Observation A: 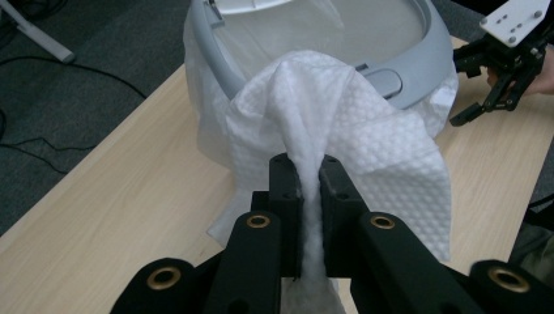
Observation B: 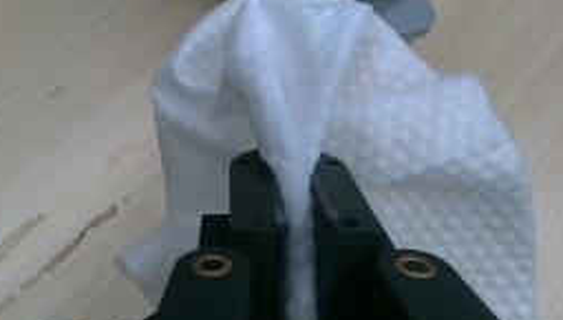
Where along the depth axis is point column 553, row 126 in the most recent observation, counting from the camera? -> Roughly 0.310 m from the viewpoint.
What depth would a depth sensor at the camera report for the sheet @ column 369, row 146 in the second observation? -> Looks like 0.119 m.
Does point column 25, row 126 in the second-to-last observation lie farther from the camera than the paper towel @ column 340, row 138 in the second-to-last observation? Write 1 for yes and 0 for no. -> 1
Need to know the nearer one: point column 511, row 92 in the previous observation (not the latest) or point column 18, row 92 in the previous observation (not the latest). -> It looks like point column 511, row 92 in the previous observation (not the latest) is nearer.
